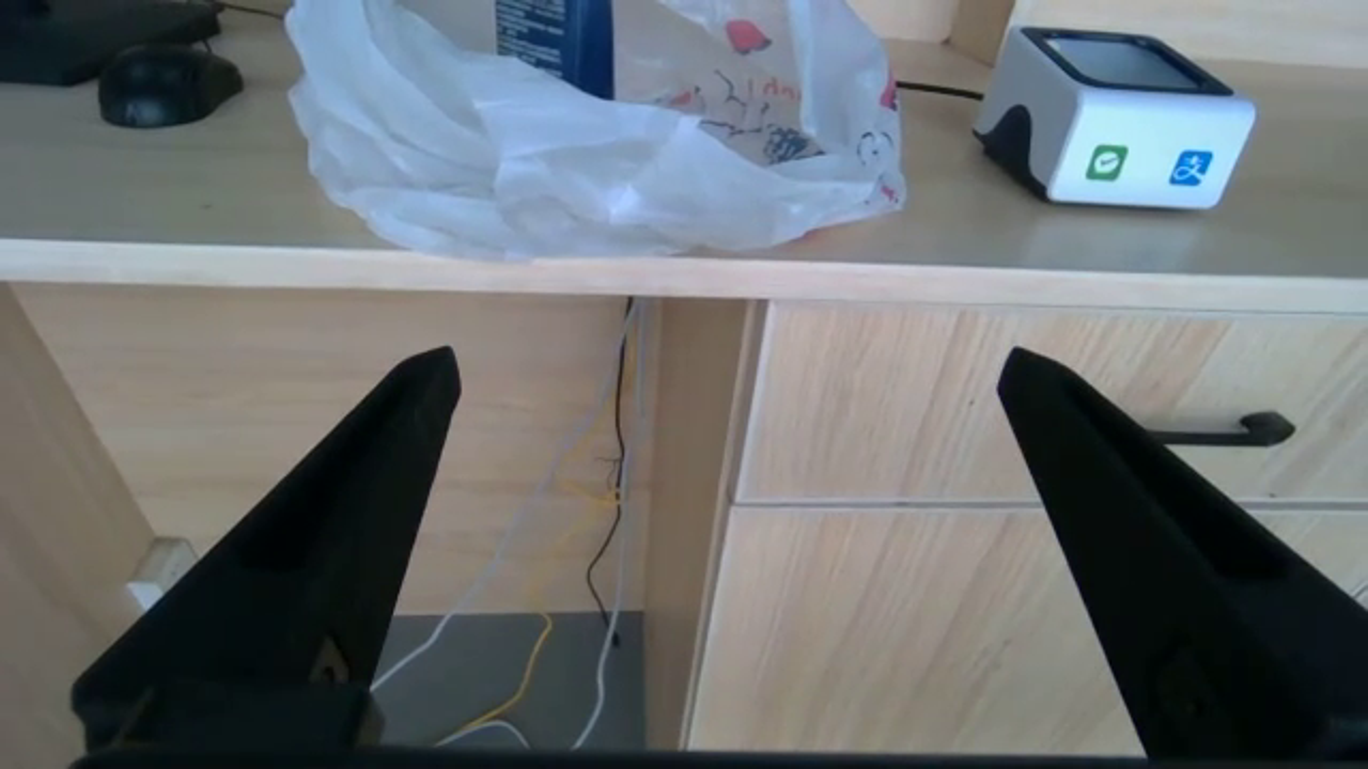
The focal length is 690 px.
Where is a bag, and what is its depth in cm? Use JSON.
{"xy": [458, 189], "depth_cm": 27.5}
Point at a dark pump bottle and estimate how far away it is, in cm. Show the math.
Location: (552, 30)
Endpoints: (499, 50), (612, 50)
Size in pixels = 612 − 499 = 113 px
Actual size ≈ 5.2 cm
Depth = focal length × actual size ÷ size in pixels = 690 × 5.2 ÷ 113 = 31.8 cm
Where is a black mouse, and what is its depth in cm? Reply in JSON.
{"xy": [167, 84], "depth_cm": 38.1}
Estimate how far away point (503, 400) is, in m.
0.90
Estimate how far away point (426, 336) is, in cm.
84.0
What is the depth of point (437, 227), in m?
0.28
